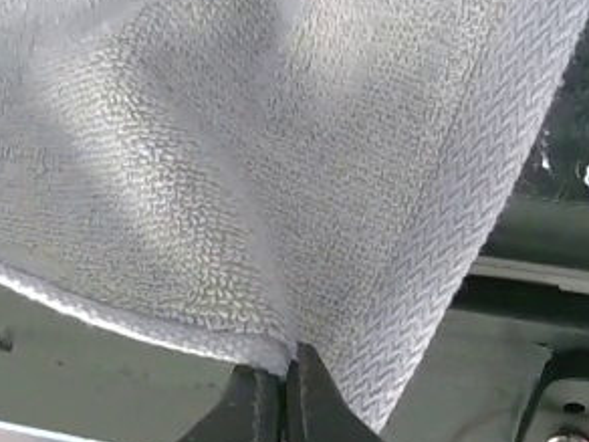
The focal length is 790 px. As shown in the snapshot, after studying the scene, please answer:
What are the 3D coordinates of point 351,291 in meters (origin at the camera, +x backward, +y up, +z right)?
(-0.147, -0.013, 0.011)

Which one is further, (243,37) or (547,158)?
(547,158)

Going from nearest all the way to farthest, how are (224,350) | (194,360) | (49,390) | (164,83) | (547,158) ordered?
(224,350), (164,83), (547,158), (194,360), (49,390)

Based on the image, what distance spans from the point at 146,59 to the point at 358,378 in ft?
0.24

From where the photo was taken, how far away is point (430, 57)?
0.15 metres

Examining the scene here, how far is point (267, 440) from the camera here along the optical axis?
0.310 ft

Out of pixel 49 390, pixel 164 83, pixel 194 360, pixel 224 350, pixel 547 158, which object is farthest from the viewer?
pixel 49 390

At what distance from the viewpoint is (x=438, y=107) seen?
15.1 centimetres

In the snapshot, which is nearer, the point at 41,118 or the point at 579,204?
the point at 41,118

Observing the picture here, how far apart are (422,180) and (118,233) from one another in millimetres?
58

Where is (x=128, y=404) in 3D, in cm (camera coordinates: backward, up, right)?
(-29.5, -6.9, -6.3)

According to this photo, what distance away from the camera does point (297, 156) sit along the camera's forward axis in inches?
6.14

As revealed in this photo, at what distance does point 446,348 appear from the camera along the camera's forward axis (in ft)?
0.77

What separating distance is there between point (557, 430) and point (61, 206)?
0.17 metres

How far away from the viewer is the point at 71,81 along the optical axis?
15.5cm

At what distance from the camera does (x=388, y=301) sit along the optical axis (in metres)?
0.14

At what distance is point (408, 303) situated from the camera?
144mm

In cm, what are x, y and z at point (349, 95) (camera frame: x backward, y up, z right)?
(-15.5, 2.4, 1.1)

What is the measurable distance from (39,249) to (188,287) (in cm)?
3.1

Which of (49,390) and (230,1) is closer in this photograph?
(230,1)

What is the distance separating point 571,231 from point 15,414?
23.6 cm

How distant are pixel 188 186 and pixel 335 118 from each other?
0.03 metres

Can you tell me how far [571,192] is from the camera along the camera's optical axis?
0.18 metres
